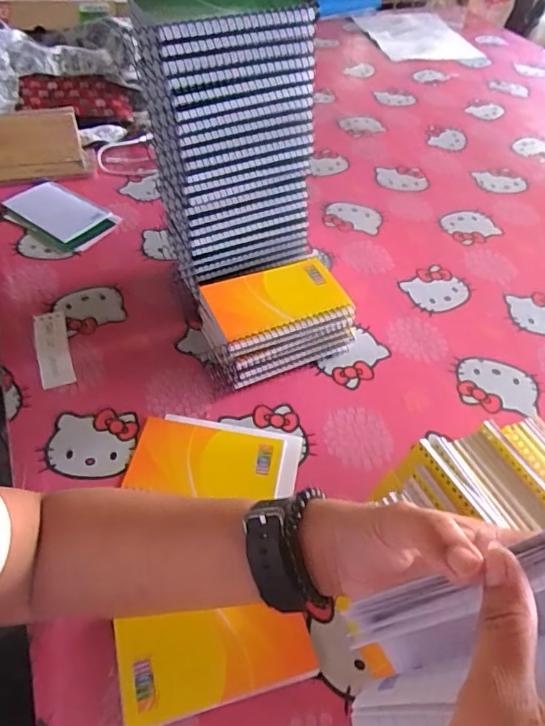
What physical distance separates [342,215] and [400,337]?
23.7 centimetres

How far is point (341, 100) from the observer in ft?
3.373

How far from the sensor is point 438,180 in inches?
32.40

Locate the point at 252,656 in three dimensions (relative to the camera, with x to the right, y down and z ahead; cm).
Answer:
(-1.4, 20.4, 37.2)

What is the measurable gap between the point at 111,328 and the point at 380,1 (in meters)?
1.287

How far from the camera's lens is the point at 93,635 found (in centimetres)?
37.5

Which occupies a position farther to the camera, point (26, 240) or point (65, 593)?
point (26, 240)

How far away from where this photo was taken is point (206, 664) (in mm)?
367

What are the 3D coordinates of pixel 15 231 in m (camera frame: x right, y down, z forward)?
(-0.328, -0.169, 0.680)

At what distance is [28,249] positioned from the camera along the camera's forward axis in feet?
2.161

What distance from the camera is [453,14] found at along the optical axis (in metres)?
1.366

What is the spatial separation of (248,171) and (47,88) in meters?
0.531

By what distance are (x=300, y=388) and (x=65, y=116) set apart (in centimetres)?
52.2

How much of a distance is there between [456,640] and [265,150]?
1.373 ft

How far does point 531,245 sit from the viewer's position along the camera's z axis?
0.720 m

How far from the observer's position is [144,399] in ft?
1.695

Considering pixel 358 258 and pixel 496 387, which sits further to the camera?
pixel 358 258

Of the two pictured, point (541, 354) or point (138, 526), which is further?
point (541, 354)

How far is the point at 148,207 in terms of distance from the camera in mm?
735

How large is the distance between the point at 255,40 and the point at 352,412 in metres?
0.331

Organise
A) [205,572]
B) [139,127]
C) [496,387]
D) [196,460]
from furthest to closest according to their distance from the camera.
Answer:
[139,127] → [496,387] → [196,460] → [205,572]

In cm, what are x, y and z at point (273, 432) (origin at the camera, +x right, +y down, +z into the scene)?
(0.1, 6.5, 50.0)

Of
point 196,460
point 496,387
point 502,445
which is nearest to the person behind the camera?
point 502,445
